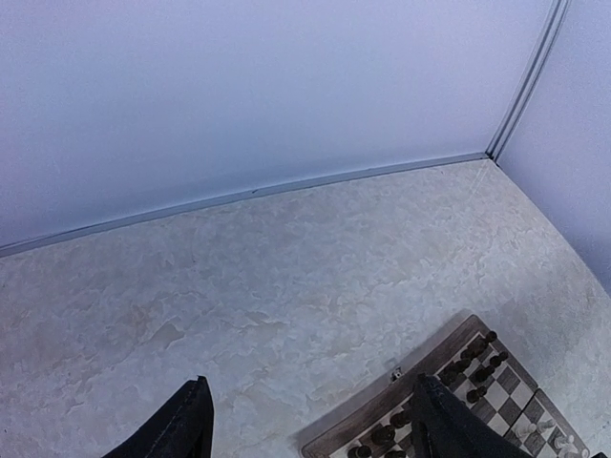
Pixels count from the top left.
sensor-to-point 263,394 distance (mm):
336
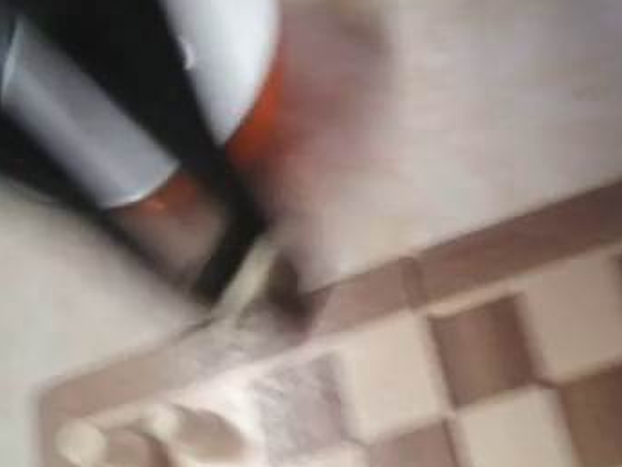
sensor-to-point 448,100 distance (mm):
334
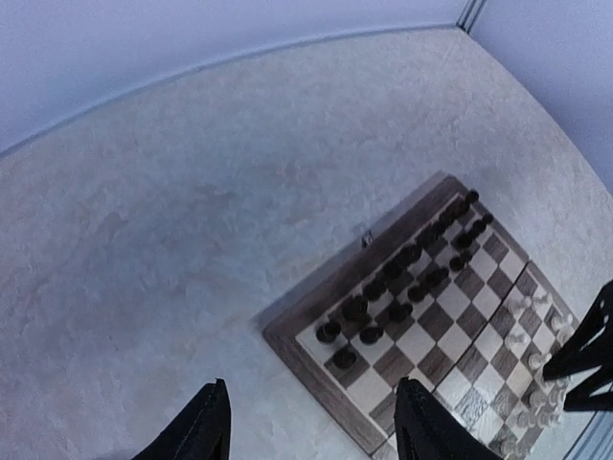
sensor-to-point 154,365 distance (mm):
270
